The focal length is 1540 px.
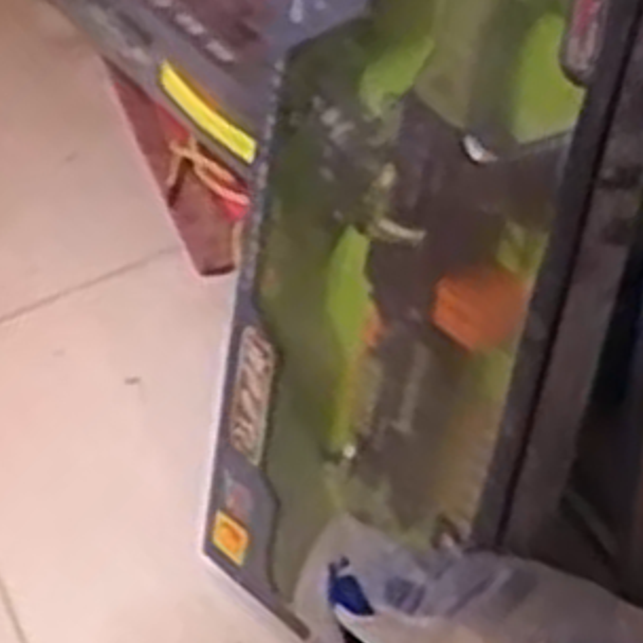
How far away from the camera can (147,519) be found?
3.752 feet

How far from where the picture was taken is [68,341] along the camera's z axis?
4.351 feet

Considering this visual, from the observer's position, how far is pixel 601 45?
2.375 ft

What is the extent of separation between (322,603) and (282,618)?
0.232m

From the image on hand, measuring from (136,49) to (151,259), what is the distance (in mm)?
329

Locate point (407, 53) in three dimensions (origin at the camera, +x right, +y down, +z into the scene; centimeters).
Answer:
(4.6, -14.4, 82.7)

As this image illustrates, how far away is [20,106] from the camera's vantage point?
1462mm

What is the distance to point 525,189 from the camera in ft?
2.693

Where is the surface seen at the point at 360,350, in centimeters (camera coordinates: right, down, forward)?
(2.4, 1.7, 93.9)

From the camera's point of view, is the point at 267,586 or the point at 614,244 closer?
the point at 614,244

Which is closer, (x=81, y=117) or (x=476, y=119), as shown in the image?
(x=476, y=119)

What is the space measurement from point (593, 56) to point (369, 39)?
0.501 feet

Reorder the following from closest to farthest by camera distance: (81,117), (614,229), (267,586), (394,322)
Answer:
1. (614,229)
2. (394,322)
3. (267,586)
4. (81,117)

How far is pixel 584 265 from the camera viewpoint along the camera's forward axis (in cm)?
80.6

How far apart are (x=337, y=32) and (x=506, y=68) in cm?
11.5

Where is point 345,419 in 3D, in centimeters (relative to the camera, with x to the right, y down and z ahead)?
(1.5, 6.2, 96.9)

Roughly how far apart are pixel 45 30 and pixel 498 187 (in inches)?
30.39

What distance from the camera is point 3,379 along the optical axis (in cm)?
127.1

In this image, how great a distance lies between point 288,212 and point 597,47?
10.51 inches

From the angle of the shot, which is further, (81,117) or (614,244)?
(81,117)

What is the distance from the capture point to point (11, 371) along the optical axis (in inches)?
50.26

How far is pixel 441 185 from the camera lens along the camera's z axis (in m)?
0.867

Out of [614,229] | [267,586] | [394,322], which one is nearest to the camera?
[614,229]
